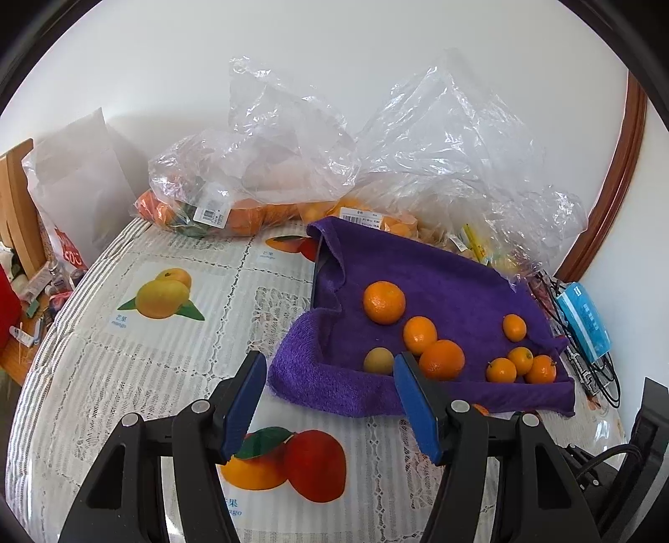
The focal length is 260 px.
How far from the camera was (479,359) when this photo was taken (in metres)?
0.239

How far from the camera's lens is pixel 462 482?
43 mm

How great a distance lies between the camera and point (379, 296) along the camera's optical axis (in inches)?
8.96

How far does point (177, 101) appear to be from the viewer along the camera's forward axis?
0.910 ft

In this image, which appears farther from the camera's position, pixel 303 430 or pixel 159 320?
pixel 159 320

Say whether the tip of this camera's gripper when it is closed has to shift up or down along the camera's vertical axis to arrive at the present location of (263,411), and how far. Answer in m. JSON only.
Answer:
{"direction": "down", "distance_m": 0.049}

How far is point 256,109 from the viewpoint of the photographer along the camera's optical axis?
180 millimetres

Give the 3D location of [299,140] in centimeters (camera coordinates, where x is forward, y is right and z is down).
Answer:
(19.6, -2.7, -13.1)

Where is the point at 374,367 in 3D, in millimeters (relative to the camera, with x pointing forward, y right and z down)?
(185, 33, 58)

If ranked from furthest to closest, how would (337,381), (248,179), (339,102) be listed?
(339,102) > (248,179) > (337,381)

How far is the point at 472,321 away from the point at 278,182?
0.269 meters

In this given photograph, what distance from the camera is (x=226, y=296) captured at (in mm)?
224

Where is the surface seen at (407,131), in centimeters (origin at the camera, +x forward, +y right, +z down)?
(19.3, 6.9, -14.3)

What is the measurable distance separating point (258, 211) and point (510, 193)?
0.261 m

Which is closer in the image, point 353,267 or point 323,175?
point 323,175

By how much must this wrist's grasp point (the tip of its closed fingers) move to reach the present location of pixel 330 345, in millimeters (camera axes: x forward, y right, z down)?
(78, 1, 11)

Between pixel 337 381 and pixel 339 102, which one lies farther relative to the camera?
pixel 339 102

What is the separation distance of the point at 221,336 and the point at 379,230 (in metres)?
0.222

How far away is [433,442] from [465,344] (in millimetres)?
219

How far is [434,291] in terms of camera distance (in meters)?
0.306

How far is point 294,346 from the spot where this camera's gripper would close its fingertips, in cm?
4.3

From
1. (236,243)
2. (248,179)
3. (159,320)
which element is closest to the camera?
(159,320)

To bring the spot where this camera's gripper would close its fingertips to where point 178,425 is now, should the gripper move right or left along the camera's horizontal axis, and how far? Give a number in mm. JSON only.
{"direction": "left", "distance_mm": 46}

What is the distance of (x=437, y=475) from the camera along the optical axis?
0.478 ft

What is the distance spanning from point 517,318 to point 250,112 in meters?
0.383

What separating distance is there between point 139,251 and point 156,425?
0.247 meters

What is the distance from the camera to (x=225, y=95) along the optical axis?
0.285 metres
